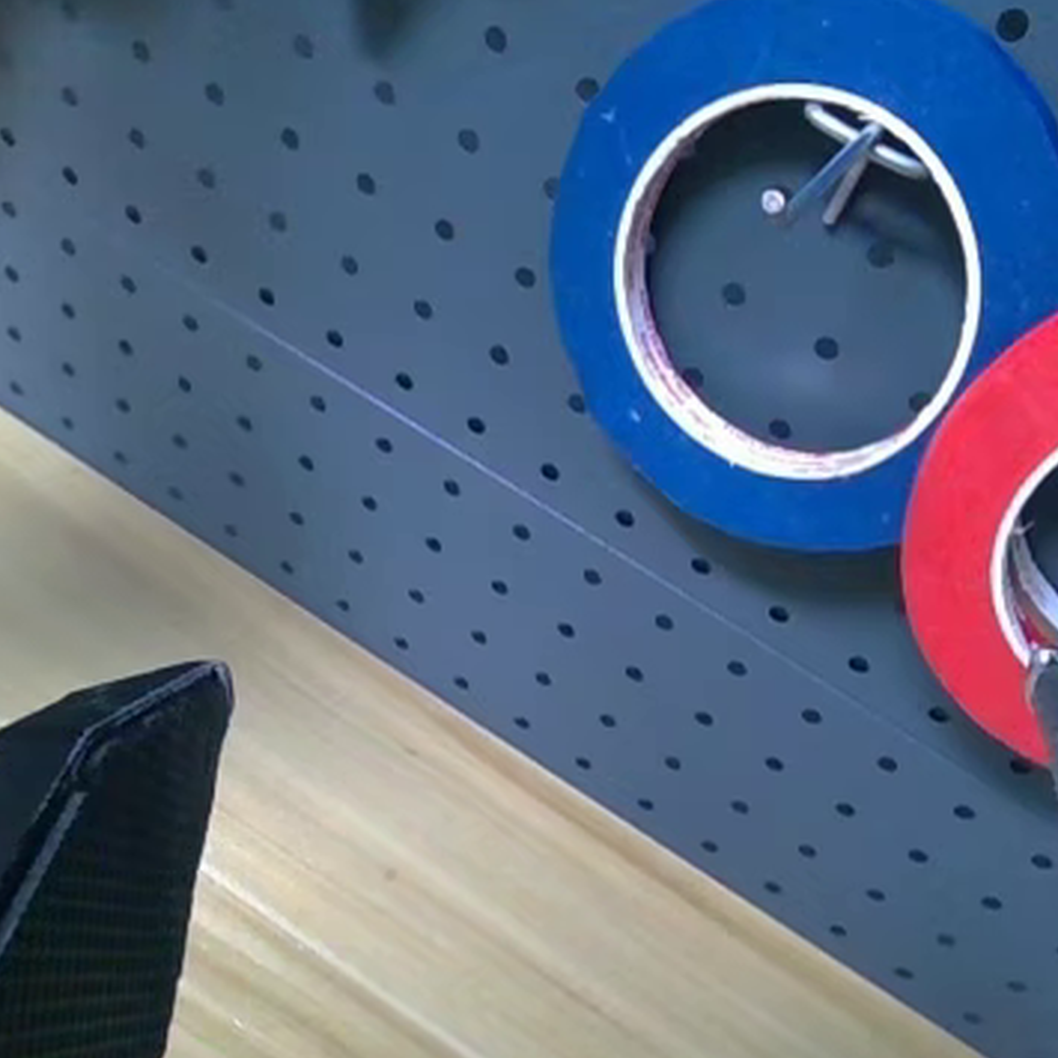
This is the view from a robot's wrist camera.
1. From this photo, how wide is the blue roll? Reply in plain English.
I'd say 8.9 centimeters.
